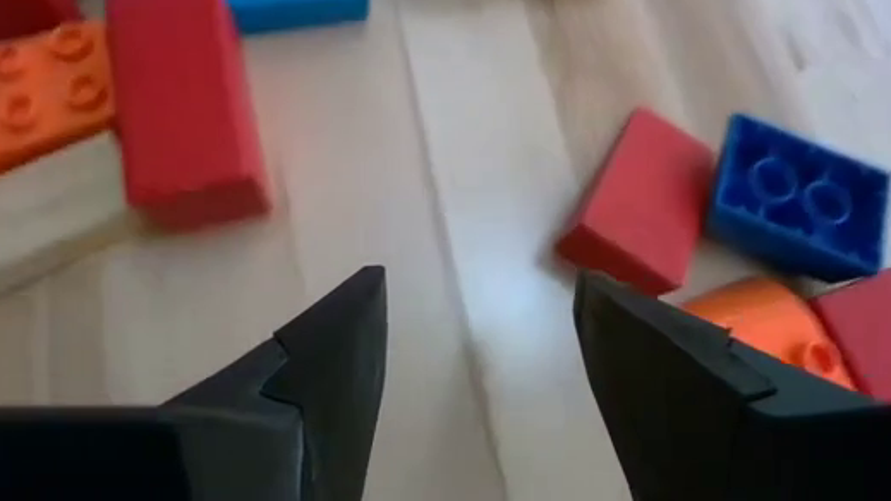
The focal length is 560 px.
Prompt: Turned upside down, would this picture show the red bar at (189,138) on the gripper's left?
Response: no

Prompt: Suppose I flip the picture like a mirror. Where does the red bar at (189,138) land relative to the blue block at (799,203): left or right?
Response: right

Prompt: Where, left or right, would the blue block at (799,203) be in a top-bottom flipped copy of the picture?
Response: right

